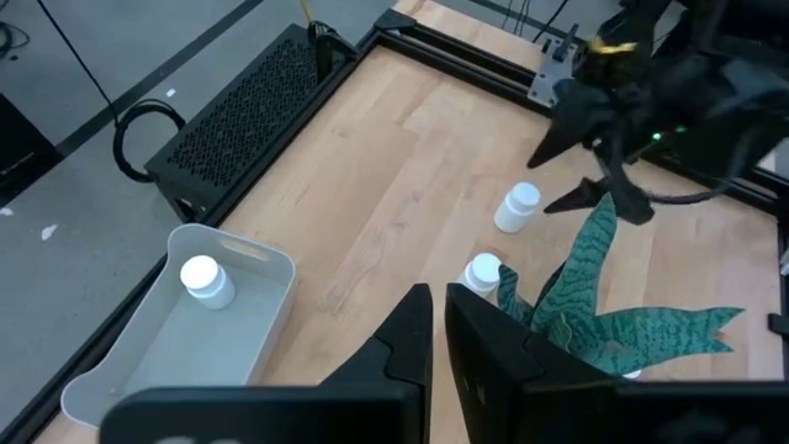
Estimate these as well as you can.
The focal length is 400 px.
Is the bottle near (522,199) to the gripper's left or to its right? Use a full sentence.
In the photo, the bottle near (522,199) is found to the right of the gripper.
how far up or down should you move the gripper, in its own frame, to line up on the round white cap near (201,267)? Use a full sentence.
In the end effector's frame, the vertical correction needed to align with the round white cap near (201,267) is 12.0 cm down.
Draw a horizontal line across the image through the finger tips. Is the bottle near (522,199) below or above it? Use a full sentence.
The bottle near (522,199) appears above the finger tips in the image.
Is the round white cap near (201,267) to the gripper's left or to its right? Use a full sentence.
In the photo, the round white cap near (201,267) is found to the left of the gripper.
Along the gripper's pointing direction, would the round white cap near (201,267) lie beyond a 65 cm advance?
no
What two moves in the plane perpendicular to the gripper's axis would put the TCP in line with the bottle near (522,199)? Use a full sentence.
The sideways and vertical offset from the gripper's axis to the bottle near (522,199) is 14.4 cm right and 8.3 cm down.
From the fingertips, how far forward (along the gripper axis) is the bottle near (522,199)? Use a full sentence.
Only counting the approach direction, the bottle near (522,199) is forward of the fingertip plane by 38.6 cm.
